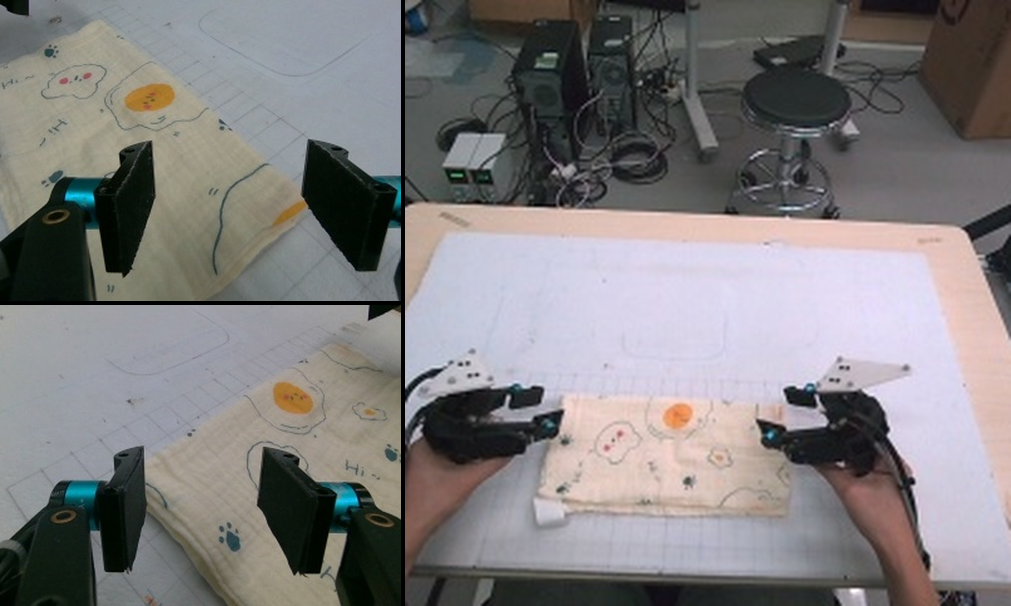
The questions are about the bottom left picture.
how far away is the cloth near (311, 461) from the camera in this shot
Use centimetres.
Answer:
roughly 20.4 centimetres
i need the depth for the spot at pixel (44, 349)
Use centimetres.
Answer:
roughly 21.4 centimetres
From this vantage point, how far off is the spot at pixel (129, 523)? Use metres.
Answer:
roughly 0.074 metres
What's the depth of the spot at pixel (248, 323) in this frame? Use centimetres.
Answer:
roughly 33.6 centimetres
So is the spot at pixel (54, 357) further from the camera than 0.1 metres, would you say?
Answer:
yes
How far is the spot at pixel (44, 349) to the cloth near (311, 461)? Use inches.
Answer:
roughly 9.0 inches
